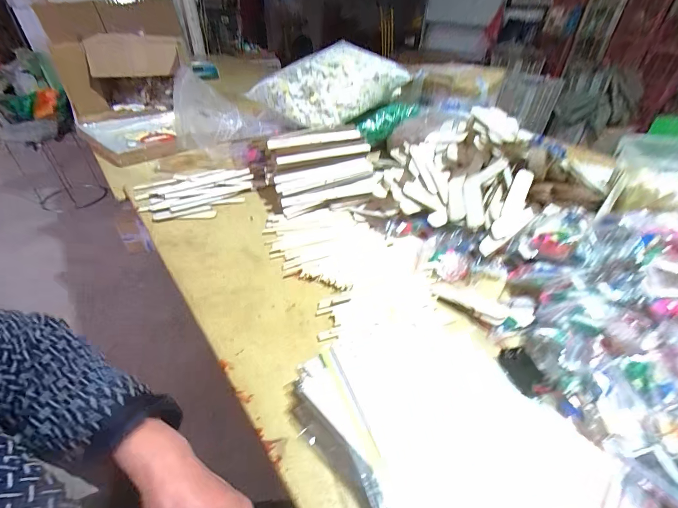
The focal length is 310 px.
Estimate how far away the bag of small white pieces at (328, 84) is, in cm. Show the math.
Edge pixels: (245, 95), (411, 76)
True size ≈ 44.9 cm
Size in pixels = sqrt((411 - 245)^2 + (95 - 76)^2) = 167 px
Depth = focal length * true size / size in pixels = 310 * 44.9 / 167 = 83.3 cm
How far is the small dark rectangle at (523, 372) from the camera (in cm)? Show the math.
Edge pixels: (504, 349), (538, 395)
True size ≈ 6.6 cm
Size in pixels = sqrt((538 - 504)^2 + (395 - 349)^2) = 57 px
Depth = focal length * true size / size in pixels = 310 * 6.6 / 57 = 35.9 cm
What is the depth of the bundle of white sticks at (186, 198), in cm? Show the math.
Edge pixels: (133, 202), (254, 185)
True size ≈ 25.8 cm
Size in pixels = sqrt((254 - 133)^2 + (202 - 185)^2) = 122 px
Depth = focal length * true size / size in pixels = 310 * 25.8 / 122 = 65.6 cm
